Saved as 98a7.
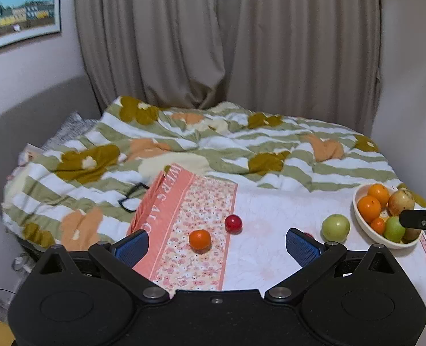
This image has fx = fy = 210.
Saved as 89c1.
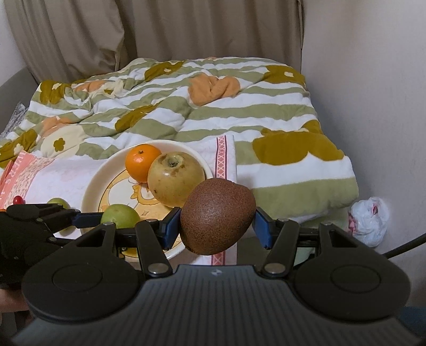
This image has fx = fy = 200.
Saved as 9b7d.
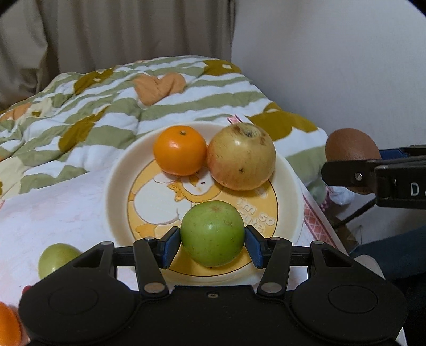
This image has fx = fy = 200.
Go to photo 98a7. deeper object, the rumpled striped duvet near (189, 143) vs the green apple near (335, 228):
the rumpled striped duvet
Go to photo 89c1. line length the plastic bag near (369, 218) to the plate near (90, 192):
0.70 metres
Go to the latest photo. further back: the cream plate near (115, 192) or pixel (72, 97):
pixel (72, 97)
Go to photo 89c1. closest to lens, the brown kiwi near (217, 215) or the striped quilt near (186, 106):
the brown kiwi
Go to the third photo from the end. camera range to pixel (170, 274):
0.31 metres
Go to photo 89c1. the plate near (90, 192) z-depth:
0.26 metres
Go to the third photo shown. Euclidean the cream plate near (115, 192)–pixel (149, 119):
0.49 metres
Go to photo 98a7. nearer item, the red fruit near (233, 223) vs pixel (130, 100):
the red fruit near (233, 223)
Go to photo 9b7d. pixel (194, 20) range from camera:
0.92 metres
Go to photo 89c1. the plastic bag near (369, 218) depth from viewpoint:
0.45 metres
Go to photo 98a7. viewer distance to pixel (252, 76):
1.35 metres
